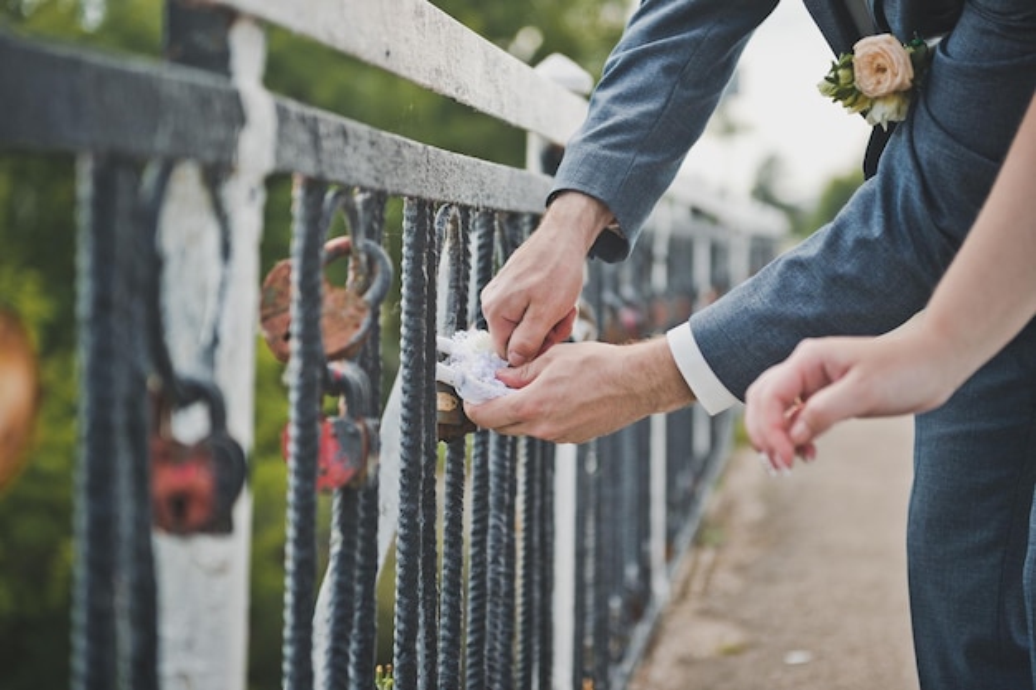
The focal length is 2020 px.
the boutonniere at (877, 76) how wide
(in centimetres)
About 8.6 cm.
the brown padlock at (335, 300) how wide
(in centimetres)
About 7.6 cm.
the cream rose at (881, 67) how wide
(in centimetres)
About 4.8 cm.
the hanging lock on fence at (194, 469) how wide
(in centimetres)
About 5.4 cm.
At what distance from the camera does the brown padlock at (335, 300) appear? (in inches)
51.5 in from the camera.
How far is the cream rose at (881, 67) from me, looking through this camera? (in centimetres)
157.9 cm.
